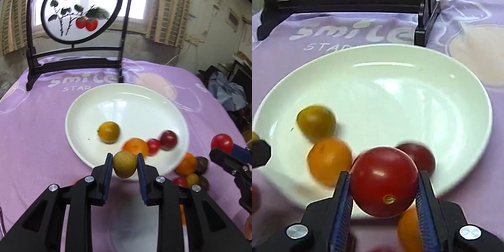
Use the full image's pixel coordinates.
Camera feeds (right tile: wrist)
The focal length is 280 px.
To pick up the red tomato at (x=383, y=181), how wide is it across, in mm?
=> 27
Give me the depth of the red tomato at (x=383, y=181). In mm, please.
=> 105
